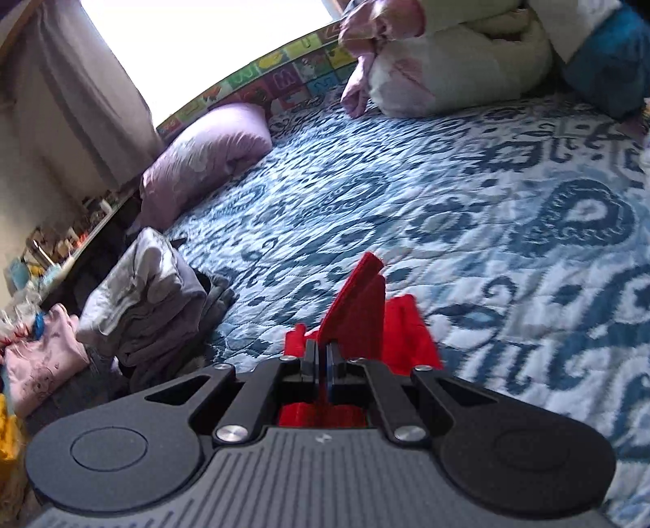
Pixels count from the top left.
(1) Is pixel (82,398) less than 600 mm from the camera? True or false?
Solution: True.
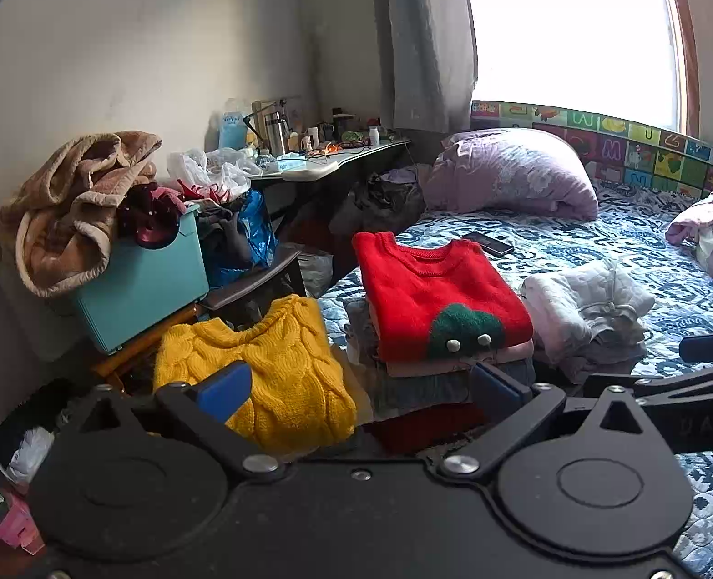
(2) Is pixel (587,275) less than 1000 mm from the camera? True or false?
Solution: True.
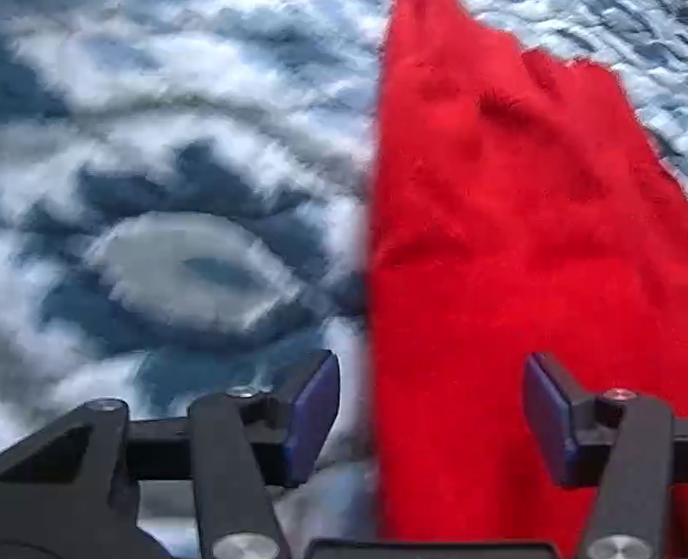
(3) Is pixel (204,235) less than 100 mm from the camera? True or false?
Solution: False.
